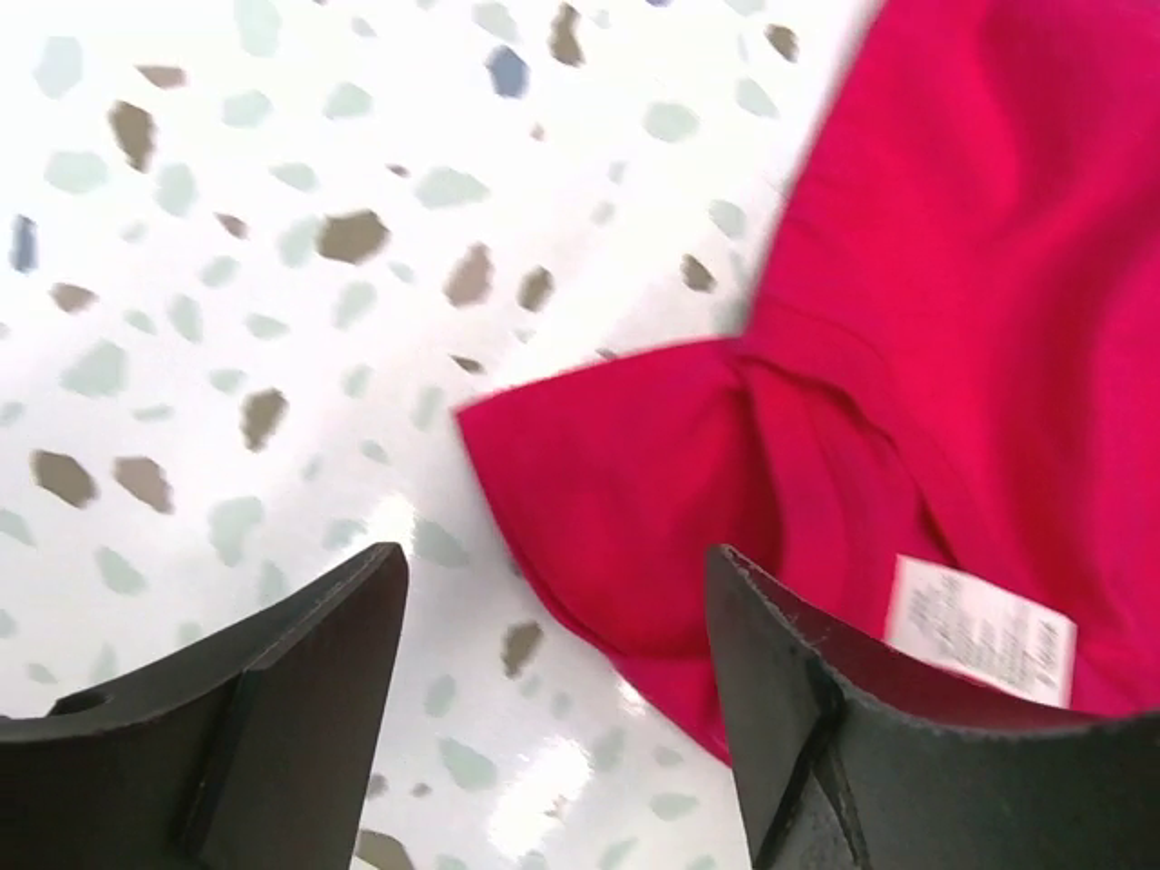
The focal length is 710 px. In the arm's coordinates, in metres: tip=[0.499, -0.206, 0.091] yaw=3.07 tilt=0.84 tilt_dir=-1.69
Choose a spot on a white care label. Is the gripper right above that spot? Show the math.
White care label: pixel (952, 620)
Spot straight below the gripper: (548, 519)
Offset right in the image: about 0.097 m
Offset up in the image: about -0.019 m
Image right, in the arm's axes = (cos(yaw), sin(yaw)) = (cos(3.07), sin(3.07)) = (-0.997, 0.072)
Image up, in the arm's axes = (-sin(yaw), cos(yaw)) = (-0.072, -0.997)
Move = offset right * image right + offset up * image up = 0.097 * (-0.997, 0.072) + (-0.019) * (-0.072, -0.997) = (-0.095, 0.026) m
New position = tip + move = (0.499, -0.206) + (-0.095, 0.026) = (0.404, -0.180) m
Distance to move = sqrt((-0.095)^2 + 0.026^2) = 0.098 m
Lined up (within 0.02 m)? 0.098 >= 0.02, so no
